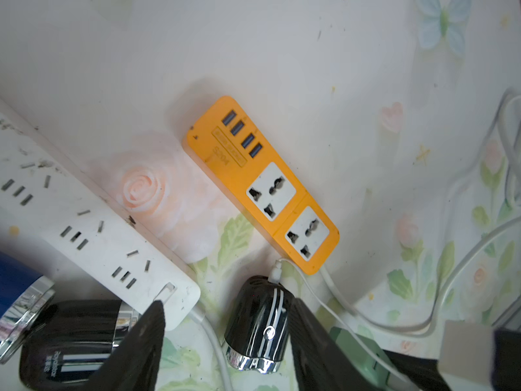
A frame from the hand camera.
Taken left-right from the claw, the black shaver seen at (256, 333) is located 23mm to the right.
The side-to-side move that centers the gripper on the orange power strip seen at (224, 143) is 4mm to the left.
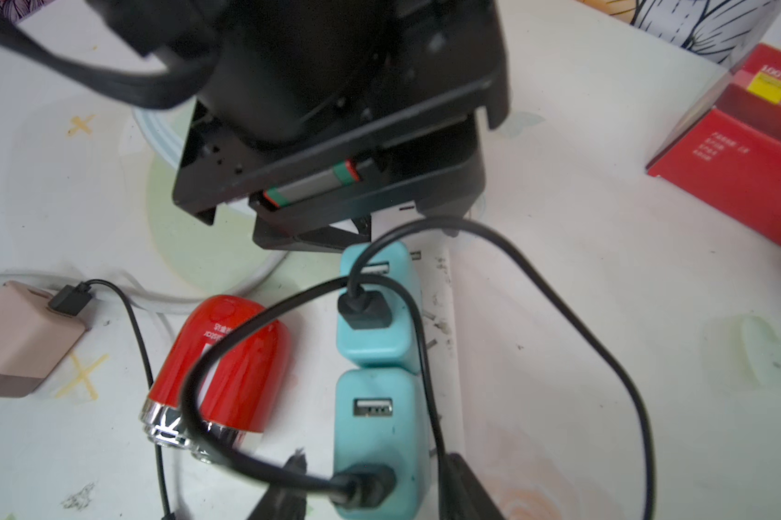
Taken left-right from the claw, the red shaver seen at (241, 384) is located 62mm to the left.
